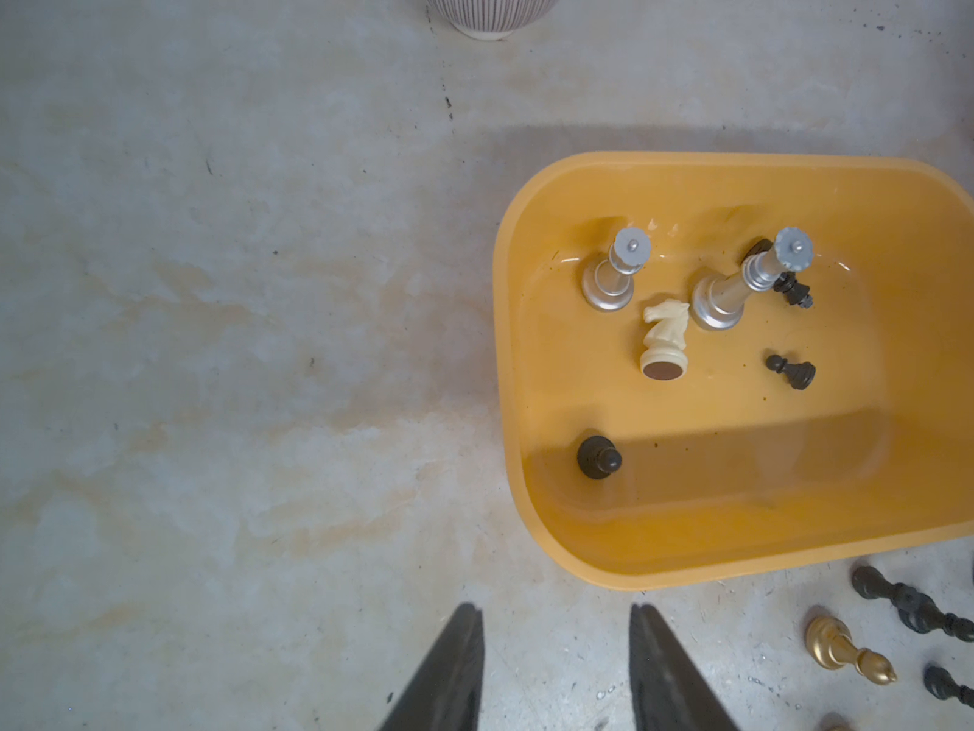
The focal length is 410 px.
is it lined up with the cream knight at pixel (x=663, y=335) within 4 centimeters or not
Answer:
No
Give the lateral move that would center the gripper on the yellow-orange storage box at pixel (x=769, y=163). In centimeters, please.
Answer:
10 centimeters right
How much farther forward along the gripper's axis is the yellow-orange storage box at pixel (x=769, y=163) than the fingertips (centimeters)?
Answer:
About 14 centimeters
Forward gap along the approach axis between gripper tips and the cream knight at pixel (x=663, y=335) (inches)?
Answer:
About 5 inches
